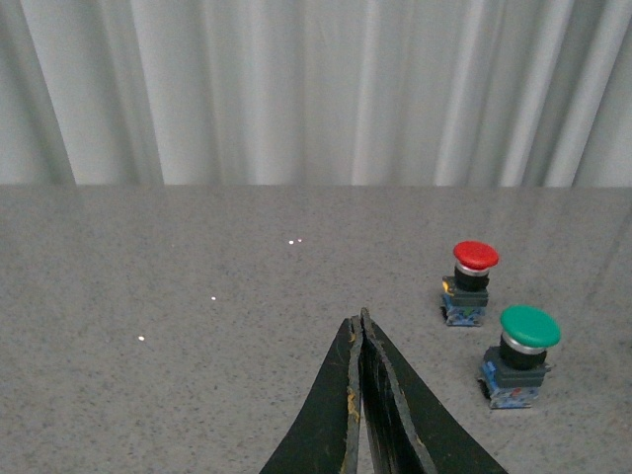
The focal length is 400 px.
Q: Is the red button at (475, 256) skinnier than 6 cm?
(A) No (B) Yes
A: B
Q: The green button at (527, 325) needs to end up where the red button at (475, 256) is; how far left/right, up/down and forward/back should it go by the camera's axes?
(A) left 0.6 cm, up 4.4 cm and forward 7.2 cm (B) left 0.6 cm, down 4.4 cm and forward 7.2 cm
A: A
